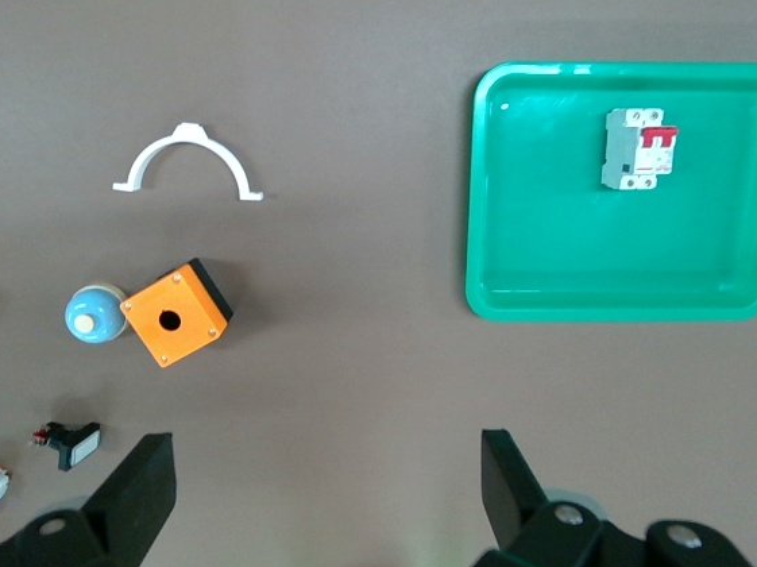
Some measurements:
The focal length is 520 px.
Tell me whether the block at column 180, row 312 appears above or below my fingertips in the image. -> above
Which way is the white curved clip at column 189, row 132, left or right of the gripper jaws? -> left
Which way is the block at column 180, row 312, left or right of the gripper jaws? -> left
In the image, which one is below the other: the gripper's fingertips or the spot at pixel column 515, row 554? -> the spot at pixel column 515, row 554
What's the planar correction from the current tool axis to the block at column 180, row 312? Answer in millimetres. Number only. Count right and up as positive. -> [-165, -42]
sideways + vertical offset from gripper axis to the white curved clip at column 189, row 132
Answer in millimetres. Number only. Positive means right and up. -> [-159, 135]
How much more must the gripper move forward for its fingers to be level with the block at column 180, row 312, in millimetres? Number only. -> 348
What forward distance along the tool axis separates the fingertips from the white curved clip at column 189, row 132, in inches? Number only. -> 14.9
